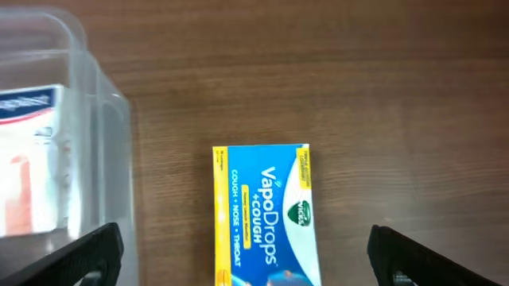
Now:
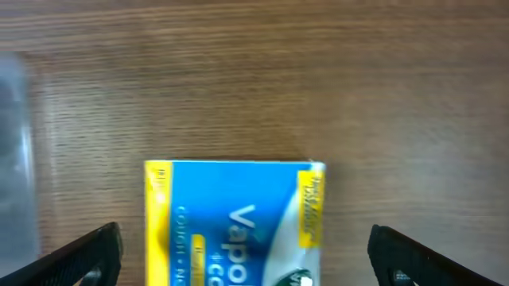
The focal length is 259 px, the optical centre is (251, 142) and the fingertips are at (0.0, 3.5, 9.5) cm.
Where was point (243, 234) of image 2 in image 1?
[269, 183]
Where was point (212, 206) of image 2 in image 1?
[252, 169]
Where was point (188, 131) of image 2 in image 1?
[227, 136]
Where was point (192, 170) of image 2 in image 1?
[239, 150]
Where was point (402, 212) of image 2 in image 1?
[354, 177]
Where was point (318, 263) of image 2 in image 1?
[311, 198]
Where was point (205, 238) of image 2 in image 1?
[249, 187]
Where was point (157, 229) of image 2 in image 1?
[221, 183]
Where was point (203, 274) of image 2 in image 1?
[248, 207]
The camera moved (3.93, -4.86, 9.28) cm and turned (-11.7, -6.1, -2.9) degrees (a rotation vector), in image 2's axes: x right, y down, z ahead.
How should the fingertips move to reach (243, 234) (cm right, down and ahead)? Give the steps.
Same point in image 1: (269, 183)
Lens distortion: small
With the camera's turn undone = (269, 183) rotated by (11.7, 6.1, 2.9) degrees = (296, 131)
Shift in y = 131 - 234 = -103 px
Pixels from centre = 131 - 142 = -11 px
Depth = (focal length * move down - pixels from centre * move ahead) / shift = (259 * (-4.86) - (-11) * 9.28) / (-103) = (-1258.74 - (-102.08)) / (-103) = -1156.66 / (-103) = 11.2 cm
Right of the camera = (x - centre x) * depth / focal length = (243 - 251) * 11.2 / 259 = -0.3 cm
Down from the camera = (y - centre y) * depth / focal length = (234 - 142) * 11.2 / 259 = 4.0 cm
Offset = (right, down, depth) - fingertips = (-0.3, 4.0, 11.2) - (0.0, 3.5, 9.5) = (-0.3, 0.5, 1.7) cm
Would closing now pinch that exact spot? maybe
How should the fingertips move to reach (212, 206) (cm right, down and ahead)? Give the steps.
Same point in image 1: (252, 169)
Lens distortion: small
With the camera's turn undone = (252, 169) rotated by (11.7, 6.1, 2.9) degrees = (280, 117)
Shift in y = 117 - 206 = -89 px
Pixels from centre = 117 - 142 = -25 px
Depth = (focal length * move down - pixels from centre * move ahead) / shift = (259 * (-4.86) - (-25) * 9.28) / (-89) = (-1258.74 - (-232)) / (-89) = -1026.74 / (-89) = 11.5 cm
Right of the camera = (x - centre x) * depth / focal length = (212 - 251) * 11.5 / 259 = -1.7 cm
Down from the camera = (y - centre y) * depth / focal length = (206 - 142) * 11.5 / 259 = 2.8 cm
Offset = (right, down, depth) - fingertips = (-1.7, 2.8, 11.5) - (0.0, 3.5, 9.5) = (-1.7, -0.7, 2.0) cm
Would closing now pinch that exact spot? no
